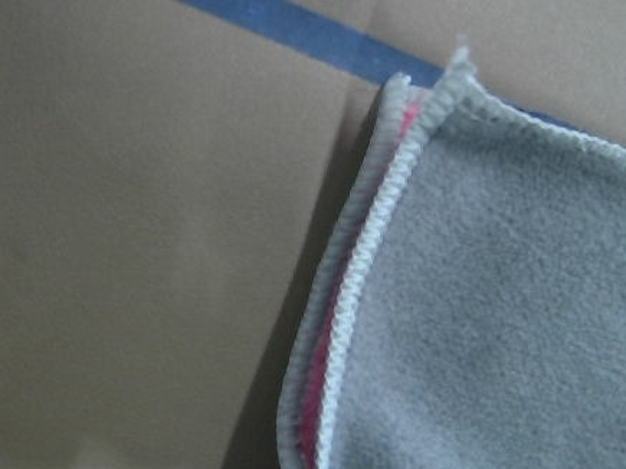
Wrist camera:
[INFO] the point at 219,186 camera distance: 156 millimetres
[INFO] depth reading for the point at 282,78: 157 millimetres
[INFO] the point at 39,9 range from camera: 137 millimetres
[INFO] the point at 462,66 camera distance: 170 millimetres
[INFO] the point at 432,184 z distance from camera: 171 millimetres
